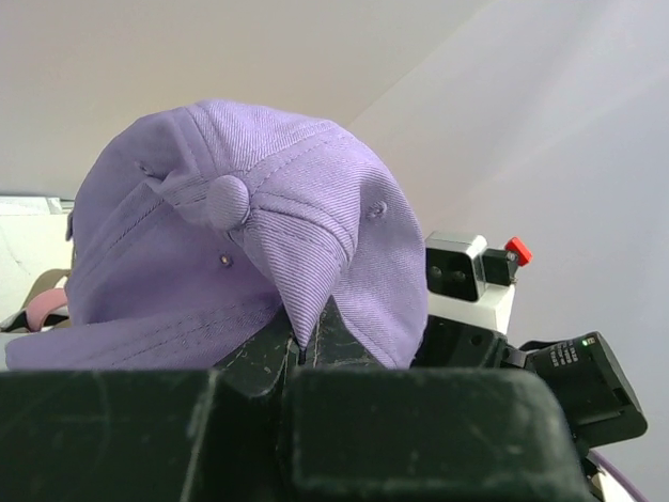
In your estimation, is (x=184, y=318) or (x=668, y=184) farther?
(x=668, y=184)

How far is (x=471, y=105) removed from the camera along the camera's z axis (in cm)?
70.7

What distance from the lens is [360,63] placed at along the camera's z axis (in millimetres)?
662

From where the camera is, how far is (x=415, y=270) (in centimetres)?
15.5

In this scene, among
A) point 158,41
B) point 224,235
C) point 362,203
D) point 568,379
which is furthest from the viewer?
point 158,41

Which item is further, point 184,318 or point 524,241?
point 524,241

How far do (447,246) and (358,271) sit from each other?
0.494 feet

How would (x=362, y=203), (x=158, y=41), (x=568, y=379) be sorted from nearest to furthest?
(x=362, y=203) < (x=568, y=379) < (x=158, y=41)

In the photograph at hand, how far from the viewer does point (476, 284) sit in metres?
0.268

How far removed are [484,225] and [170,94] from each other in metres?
0.521

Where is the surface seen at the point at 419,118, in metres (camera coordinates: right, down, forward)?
(0.152, -0.238, 0.753)

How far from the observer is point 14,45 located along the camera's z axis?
0.359 metres

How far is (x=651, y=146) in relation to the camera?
59.1 centimetres

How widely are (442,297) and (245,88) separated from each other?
430 millimetres

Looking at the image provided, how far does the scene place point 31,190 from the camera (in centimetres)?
54.0

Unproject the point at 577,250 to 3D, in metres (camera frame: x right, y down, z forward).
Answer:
(0.376, -0.001, 0.649)

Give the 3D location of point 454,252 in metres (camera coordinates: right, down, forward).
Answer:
(0.076, 0.001, 0.268)

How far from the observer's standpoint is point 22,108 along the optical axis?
1.375 ft

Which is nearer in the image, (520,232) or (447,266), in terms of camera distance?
(447,266)

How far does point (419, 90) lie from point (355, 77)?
0.430 ft

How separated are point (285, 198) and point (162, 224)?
1.78 inches

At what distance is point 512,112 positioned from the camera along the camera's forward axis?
2.222ft

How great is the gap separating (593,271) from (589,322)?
0.079 metres
